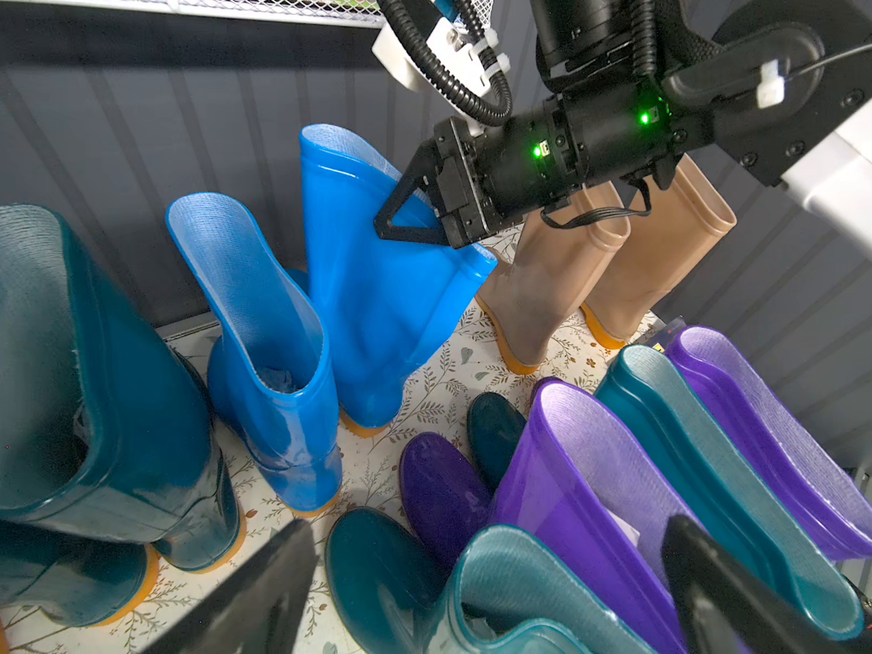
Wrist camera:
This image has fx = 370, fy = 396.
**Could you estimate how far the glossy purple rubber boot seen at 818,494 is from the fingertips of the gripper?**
approximately 23.2 centimeters

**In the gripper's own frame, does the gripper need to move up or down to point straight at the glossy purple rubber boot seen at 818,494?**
down

